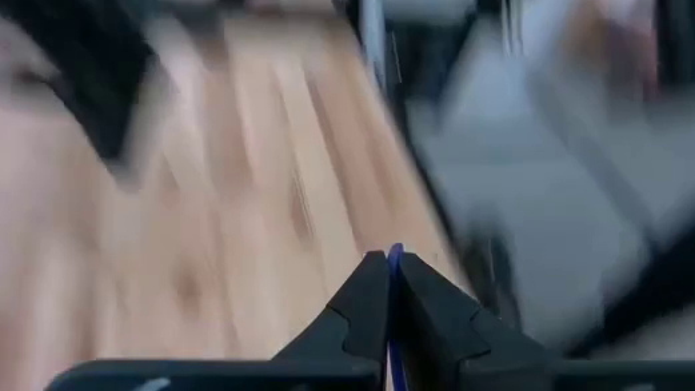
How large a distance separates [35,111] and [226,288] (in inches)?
11.00

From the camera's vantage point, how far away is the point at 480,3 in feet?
2.300

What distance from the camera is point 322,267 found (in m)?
0.394

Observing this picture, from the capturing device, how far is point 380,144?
20.26 inches

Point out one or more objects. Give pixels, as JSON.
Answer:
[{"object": "dark blue cup", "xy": [394, 342]}]

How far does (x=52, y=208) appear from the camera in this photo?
1.233 ft

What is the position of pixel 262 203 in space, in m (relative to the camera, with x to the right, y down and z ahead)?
(-0.083, 0.008, 0.425)

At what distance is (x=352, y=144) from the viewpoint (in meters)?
0.504

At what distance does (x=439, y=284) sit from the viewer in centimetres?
8.5

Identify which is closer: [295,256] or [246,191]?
[295,256]

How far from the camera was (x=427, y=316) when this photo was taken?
7.3cm

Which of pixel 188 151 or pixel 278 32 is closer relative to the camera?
pixel 188 151

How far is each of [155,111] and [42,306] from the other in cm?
23.0

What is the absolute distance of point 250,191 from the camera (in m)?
0.432

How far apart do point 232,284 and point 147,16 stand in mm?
212

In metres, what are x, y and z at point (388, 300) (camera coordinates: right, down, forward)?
(0.007, 0.019, 0.078)

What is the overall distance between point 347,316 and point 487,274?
1.213 feet

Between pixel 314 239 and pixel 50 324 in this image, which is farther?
pixel 314 239
